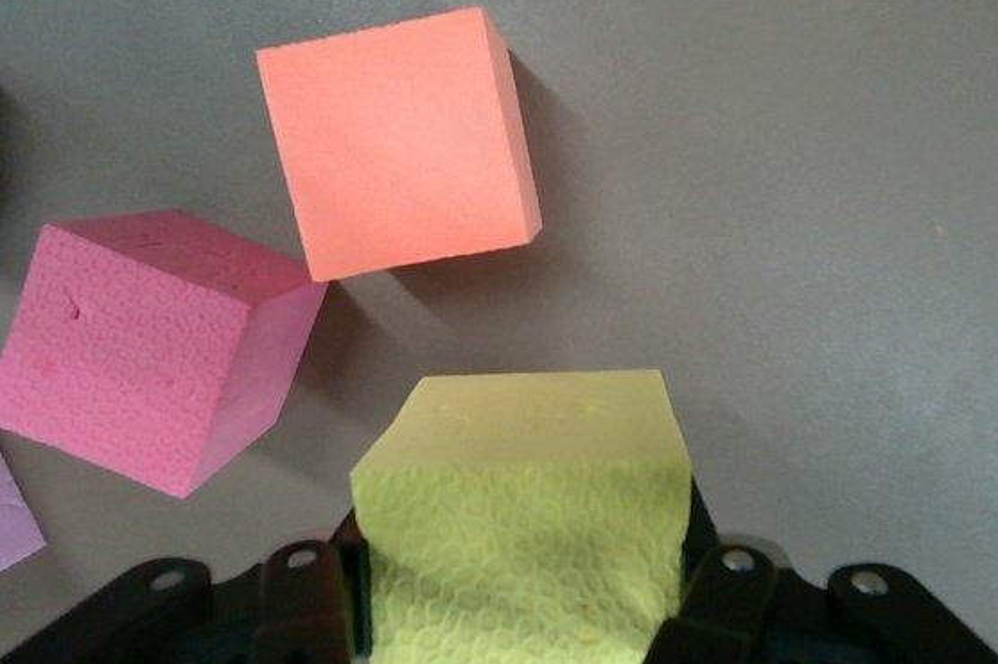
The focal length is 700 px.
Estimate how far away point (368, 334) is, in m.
0.246
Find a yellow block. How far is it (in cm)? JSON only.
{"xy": [519, 537], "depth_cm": 12.7}
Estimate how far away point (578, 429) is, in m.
0.142
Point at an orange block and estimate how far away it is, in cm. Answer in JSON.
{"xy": [401, 142], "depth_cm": 18.0}
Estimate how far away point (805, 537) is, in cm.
25.2
